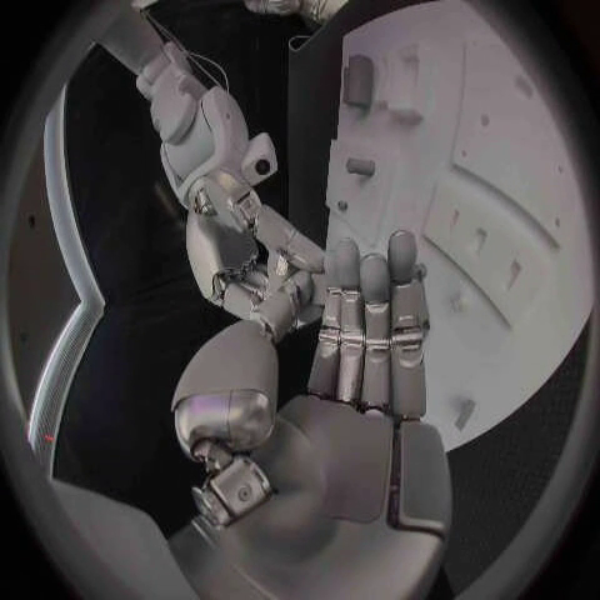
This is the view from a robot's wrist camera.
How far off is the point at (340, 195) from whoever took this picture?
(1) 41cm
(2) 26cm
(2) 26cm
Please report the distance between the lens and the point at (178, 261).
(1) 26cm
(2) 56cm
(3) 259cm
(4) 120cm
(4) 120cm
How distant is the point at (340, 195) from the point at (176, 289)?
(1) 94cm
(2) 144cm
(3) 41cm
(4) 62cm
(2) 144cm
Which has the larger distance to the camera, the point at (438, 216) or the point at (158, 345)?
(1) the point at (158, 345)
(2) the point at (438, 216)
(1) the point at (158, 345)
Can you estimate how far the point at (438, 216) is from the point at (178, 261)?
(1) 98cm
(2) 269cm
(3) 162cm
(3) 162cm
Distance from the point at (158, 345) to the point at (153, 329)?
(1) 10cm
(2) 17cm
(2) 17cm
Of the two, the point at (153, 329) and the point at (176, 289), which is closest to the camera?
(1) the point at (176, 289)
(2) the point at (153, 329)
(2) the point at (153, 329)
